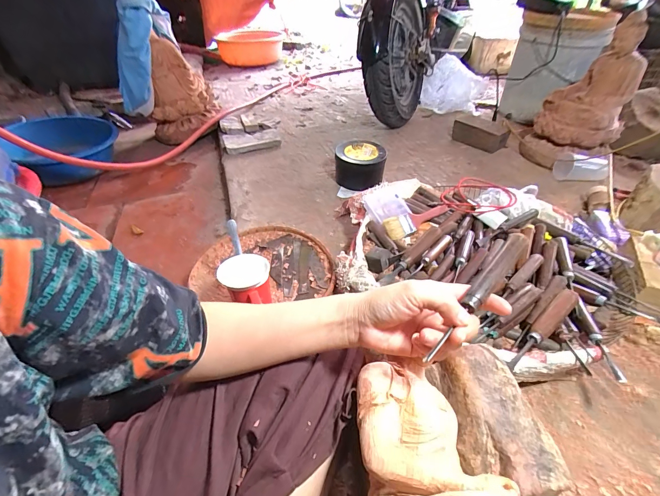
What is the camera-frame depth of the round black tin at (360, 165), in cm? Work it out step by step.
Edges: (334, 158), (386, 158)
Physical size parallel to the image plane ≈ 16.3 cm
Size in the image = 386 - 334 = 52 px
Focal length ≈ 320 px
Distance from the camera = focal length · physical size / size in the image = 320 · 16.3 / 52 = 100.3 cm
